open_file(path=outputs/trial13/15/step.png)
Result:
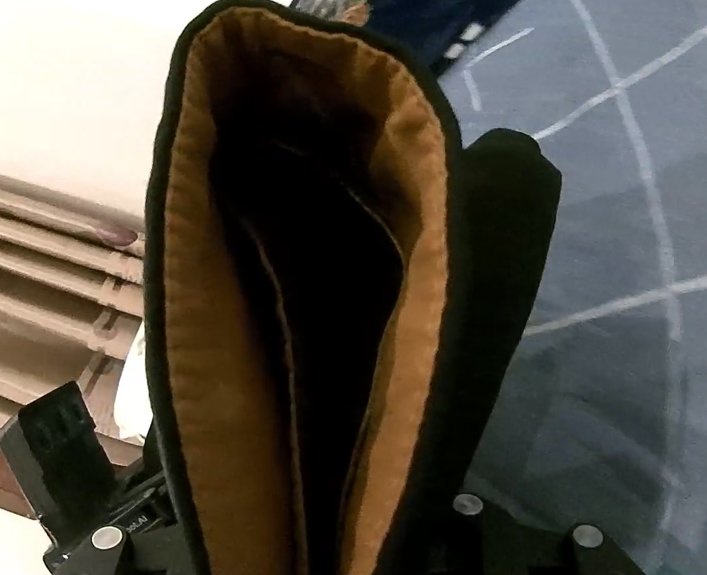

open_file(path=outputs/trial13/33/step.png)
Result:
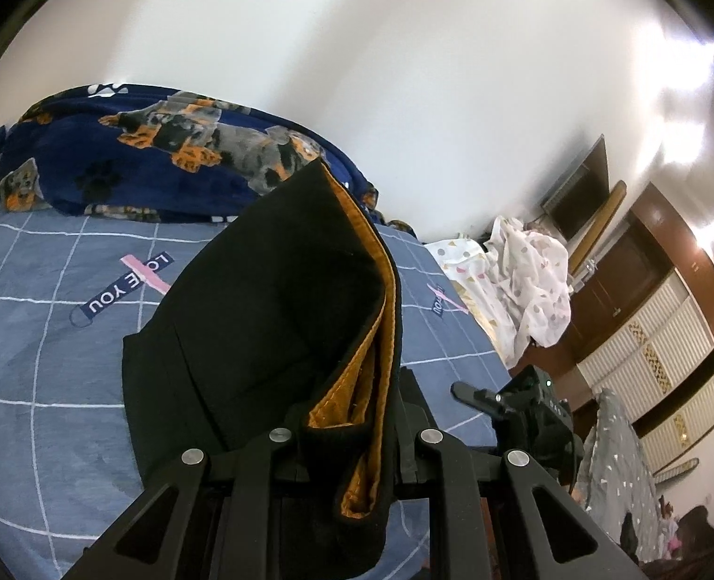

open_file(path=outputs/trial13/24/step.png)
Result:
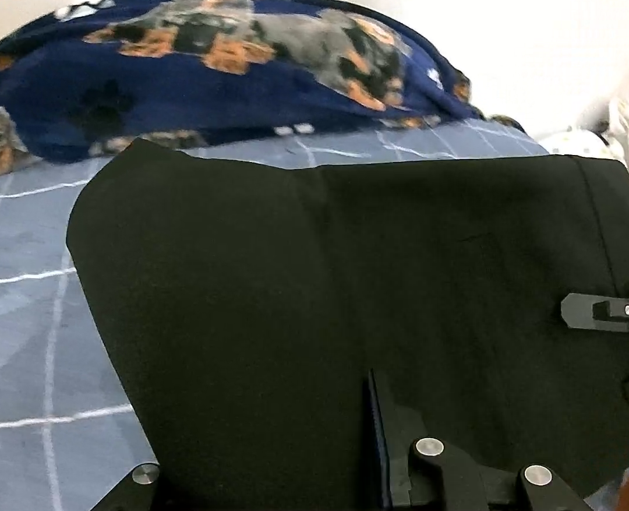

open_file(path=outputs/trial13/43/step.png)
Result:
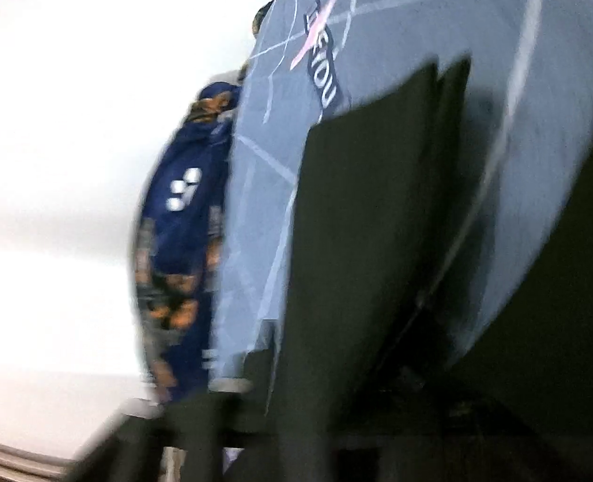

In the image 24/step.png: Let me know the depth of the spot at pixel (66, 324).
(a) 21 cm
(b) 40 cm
a
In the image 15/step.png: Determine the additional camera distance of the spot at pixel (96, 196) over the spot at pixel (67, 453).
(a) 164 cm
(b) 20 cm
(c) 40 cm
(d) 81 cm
d
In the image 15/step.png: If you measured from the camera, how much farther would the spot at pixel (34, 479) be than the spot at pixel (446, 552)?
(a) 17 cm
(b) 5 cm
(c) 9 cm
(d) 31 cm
c
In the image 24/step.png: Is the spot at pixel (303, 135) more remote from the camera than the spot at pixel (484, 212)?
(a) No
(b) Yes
b
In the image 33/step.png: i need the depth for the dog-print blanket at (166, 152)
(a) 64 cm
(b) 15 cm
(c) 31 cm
c
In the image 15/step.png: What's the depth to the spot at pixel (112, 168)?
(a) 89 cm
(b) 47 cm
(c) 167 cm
a
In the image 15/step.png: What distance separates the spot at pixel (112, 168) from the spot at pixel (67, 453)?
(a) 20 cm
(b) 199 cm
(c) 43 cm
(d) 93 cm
d
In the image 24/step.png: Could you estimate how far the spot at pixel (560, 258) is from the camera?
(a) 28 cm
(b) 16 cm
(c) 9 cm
b
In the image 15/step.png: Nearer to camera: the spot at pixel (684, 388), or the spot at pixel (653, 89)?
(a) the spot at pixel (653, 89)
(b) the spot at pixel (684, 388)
b
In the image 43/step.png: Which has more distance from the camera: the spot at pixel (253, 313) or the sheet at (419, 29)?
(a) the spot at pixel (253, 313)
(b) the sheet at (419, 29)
a
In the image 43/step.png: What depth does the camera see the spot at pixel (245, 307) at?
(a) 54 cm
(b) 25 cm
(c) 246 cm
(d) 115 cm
b
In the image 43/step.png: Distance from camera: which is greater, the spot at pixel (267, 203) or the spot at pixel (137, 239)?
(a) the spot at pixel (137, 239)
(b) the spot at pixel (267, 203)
a
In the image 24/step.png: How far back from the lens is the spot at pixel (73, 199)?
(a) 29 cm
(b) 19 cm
a
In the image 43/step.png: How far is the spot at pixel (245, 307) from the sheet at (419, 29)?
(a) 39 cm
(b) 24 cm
b
